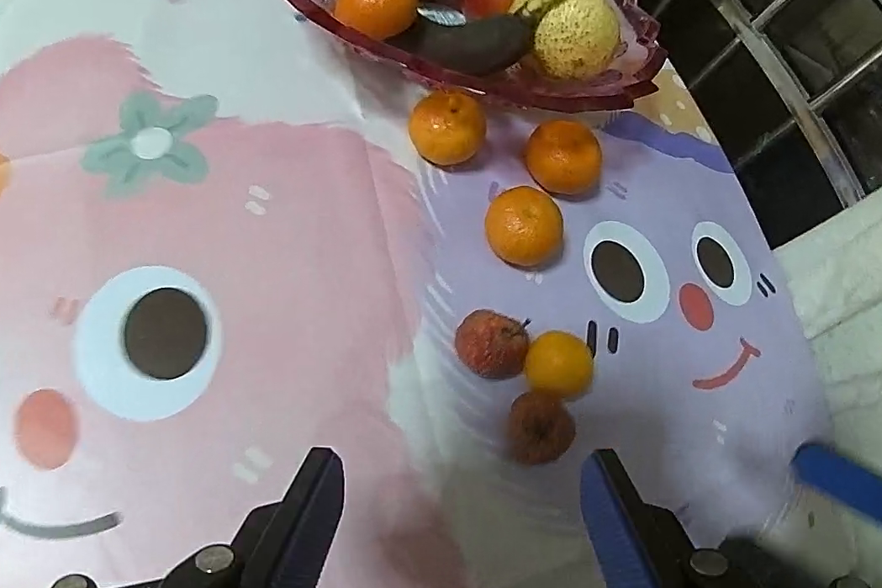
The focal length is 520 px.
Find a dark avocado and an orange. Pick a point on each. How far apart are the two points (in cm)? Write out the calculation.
Dark avocado: at (483, 45), depth ≈ 25.1 cm
Orange: at (521, 216), depth ≈ 24.5 cm
Gap across the image ≈ 10.1 cm
Depth gap = 25.1 - 24.5 = 0.6 cm
Straight-line distance = √(gap across the image² + depth gap²) = √(10.1² + 0.6²) = 10.1 cm
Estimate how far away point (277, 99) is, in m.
0.254
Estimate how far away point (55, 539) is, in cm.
15.0
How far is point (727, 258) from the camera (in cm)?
34.8
